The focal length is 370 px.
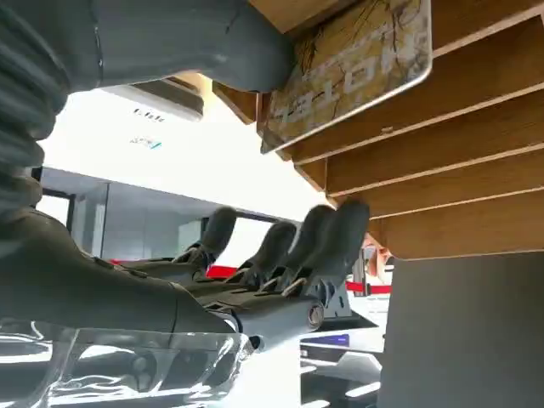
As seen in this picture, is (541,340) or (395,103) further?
(541,340)

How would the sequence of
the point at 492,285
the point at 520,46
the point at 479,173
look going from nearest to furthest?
the point at 520,46 → the point at 479,173 → the point at 492,285

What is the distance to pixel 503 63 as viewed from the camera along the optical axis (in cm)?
11.4

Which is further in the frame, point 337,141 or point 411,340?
point 411,340

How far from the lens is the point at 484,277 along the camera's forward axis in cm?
22.9

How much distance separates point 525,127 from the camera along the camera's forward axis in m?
0.12

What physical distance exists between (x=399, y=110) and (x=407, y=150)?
0.085ft

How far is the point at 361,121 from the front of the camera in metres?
0.15

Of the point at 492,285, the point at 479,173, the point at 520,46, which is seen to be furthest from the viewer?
the point at 492,285

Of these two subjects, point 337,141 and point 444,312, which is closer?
point 337,141

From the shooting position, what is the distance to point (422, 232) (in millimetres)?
198

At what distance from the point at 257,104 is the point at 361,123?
4.3 centimetres

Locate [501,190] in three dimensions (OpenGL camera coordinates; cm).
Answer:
(9.7, 0.6, -14.9)

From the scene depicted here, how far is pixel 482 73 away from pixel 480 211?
0.09 m

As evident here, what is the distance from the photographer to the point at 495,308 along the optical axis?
21.9 cm

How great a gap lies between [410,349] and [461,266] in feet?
0.22

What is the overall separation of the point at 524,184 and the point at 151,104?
229 mm

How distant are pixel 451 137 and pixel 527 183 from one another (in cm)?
3.6

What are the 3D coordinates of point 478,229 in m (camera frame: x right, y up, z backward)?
(0.104, -0.013, -0.179)

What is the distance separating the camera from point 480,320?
0.22 m

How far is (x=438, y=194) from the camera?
167 millimetres

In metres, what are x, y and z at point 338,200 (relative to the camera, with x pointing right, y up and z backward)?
(0.034, 0.002, -0.186)

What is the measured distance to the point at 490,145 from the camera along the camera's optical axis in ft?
0.43
